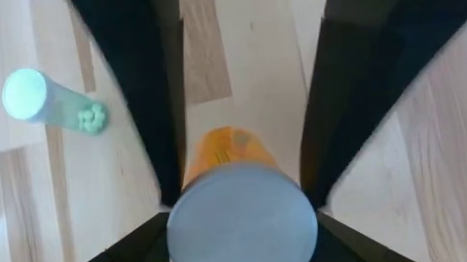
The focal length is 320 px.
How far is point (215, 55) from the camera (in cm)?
19.6
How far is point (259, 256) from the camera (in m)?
0.10
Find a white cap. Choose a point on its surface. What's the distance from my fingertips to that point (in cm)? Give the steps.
Where the fingertips would meet: pixel (234, 225), depth ≈ 10.9 cm
White cap: pixel (242, 221), depth ≈ 9.1 cm
Forward = object depth - fingertip depth = 9.1 - 10.9 = -1.8 cm
Right of the fingertips ≈ 0.1 cm
Down from the fingertips ≈ -0.4 cm
Total distance = sqrt(forward^2 + right^2 + down^2) = sqrt((-1.8)^2 + 0.1^2 + (-0.4)^2) = 1.8 cm
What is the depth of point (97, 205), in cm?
21.0
